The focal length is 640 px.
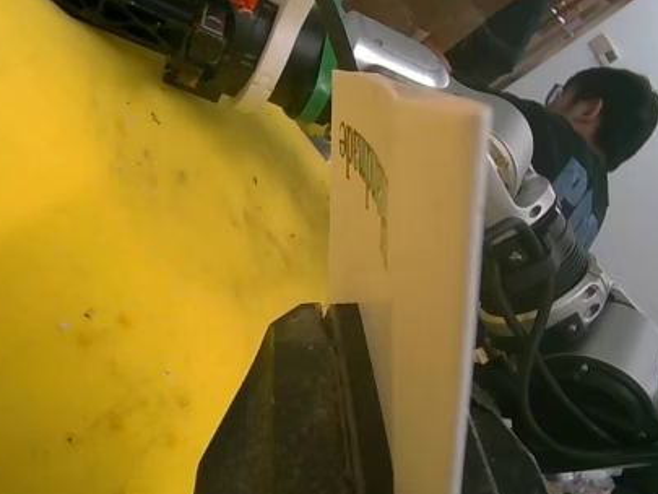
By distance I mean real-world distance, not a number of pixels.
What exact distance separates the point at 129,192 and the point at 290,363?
0.451ft

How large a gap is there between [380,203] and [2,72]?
0.152 meters

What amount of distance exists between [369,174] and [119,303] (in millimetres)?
112

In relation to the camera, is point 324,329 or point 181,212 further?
point 181,212

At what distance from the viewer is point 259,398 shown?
6.7 cm

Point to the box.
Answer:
[410,371]

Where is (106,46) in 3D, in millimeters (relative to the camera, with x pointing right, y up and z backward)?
(-78, 70, -221)

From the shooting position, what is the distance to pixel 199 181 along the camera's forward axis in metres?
0.227

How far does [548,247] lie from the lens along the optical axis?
0.280 metres

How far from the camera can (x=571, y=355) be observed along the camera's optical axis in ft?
0.990

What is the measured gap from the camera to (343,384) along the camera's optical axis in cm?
6.8

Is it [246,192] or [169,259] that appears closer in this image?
[169,259]

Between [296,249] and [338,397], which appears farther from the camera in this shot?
[296,249]

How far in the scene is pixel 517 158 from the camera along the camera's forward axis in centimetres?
27.8

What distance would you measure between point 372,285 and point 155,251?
0.131 m

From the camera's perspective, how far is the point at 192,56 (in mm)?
227

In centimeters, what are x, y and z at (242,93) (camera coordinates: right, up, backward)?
(-3.3, 5.8, -24.4)

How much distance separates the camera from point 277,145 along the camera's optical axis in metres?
0.299
